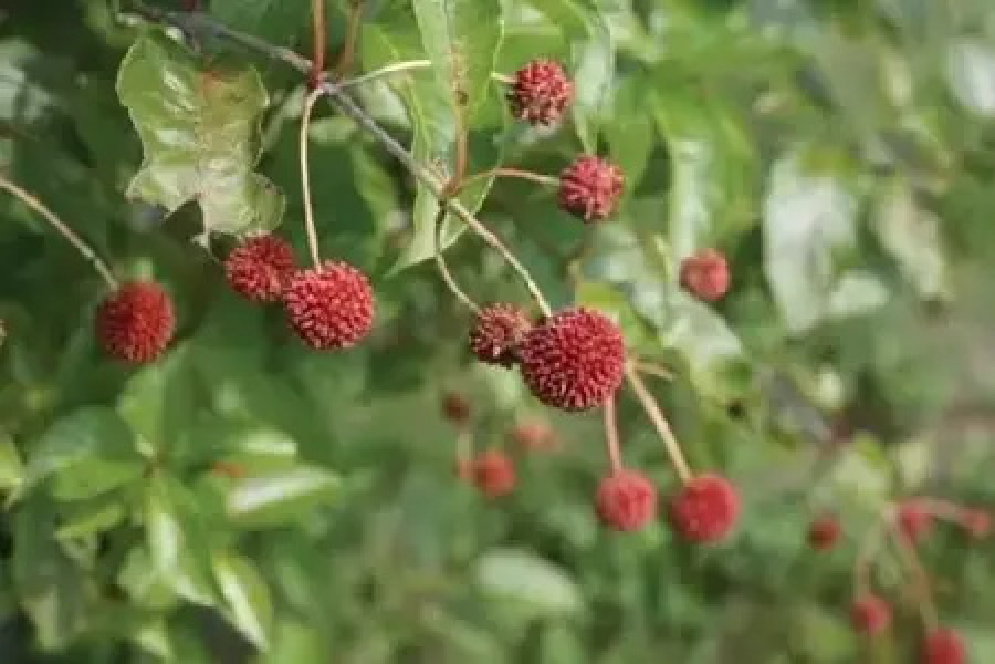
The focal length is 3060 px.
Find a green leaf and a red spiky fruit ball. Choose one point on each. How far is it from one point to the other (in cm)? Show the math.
Green leaf: pixel (197, 136), depth: about 58.4 cm
Red spiky fruit ball: pixel (573, 359), depth: about 58.1 cm
Gap across the image: about 8.3 cm
Depth gap = 58.4 - 58.1 = 0.3 cm
Straight-line distance = sqrt(gap across the image^2 + depth gap^2) = sqrt(8.3^2 + 0.3^2) = 8.3 cm
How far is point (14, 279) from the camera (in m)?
0.739
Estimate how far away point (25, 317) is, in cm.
74.3
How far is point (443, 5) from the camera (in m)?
0.577
